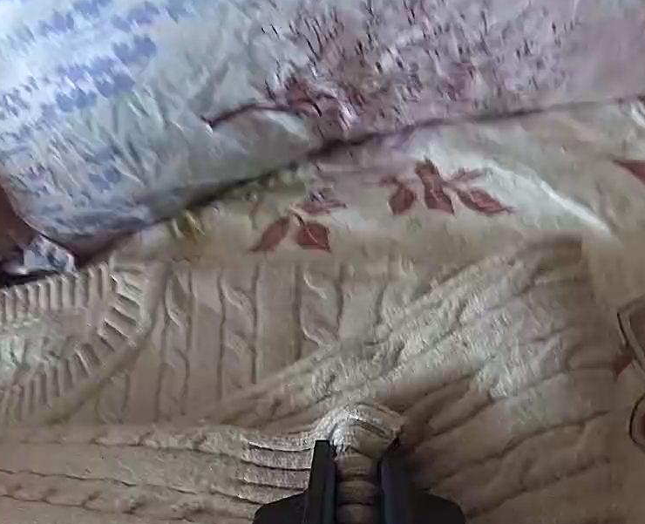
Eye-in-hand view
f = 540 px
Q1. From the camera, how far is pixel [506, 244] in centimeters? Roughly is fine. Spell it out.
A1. Seventeen centimetres

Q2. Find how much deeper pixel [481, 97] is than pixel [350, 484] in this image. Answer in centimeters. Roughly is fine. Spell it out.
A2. Nine centimetres

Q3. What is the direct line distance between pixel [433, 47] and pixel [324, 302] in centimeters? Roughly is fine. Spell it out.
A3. Nine centimetres

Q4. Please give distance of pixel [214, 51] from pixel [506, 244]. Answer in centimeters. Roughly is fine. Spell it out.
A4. Twelve centimetres

